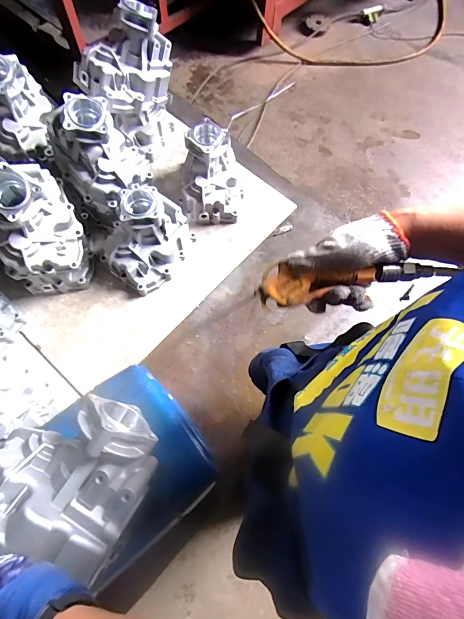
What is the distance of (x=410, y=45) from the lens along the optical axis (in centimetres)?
197.3

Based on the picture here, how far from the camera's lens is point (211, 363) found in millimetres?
911

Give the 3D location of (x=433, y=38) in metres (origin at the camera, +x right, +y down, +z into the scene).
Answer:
(1.131, -1.520, 1.986)

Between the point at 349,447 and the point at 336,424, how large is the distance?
0.068 feet

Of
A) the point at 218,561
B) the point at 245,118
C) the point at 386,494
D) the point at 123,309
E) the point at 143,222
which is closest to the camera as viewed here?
the point at 386,494

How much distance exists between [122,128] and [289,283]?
0.890 metres

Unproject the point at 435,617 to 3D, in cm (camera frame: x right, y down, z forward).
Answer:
(5.7, 8.7, 10.0)

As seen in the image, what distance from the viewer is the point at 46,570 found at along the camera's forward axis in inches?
15.04

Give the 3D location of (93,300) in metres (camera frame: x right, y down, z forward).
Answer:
(-0.369, -0.024, 0.946)

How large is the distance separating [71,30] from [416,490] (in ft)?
6.038

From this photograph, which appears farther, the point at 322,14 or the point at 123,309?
the point at 322,14

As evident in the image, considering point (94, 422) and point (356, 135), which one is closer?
point (94, 422)

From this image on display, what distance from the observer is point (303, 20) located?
1.912 meters

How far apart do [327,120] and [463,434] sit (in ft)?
6.351

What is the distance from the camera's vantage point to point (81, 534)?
0.429 metres

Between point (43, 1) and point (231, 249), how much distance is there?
5.169 feet

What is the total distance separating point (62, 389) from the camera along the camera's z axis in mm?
849

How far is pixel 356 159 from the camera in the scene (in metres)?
1.712

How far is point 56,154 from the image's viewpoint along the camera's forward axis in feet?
2.811

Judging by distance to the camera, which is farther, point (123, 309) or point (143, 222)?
point (123, 309)

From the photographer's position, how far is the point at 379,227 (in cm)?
38.3

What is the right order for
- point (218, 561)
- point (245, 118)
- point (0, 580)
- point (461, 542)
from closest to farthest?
point (461, 542)
point (0, 580)
point (218, 561)
point (245, 118)

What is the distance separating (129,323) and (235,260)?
13.43 inches
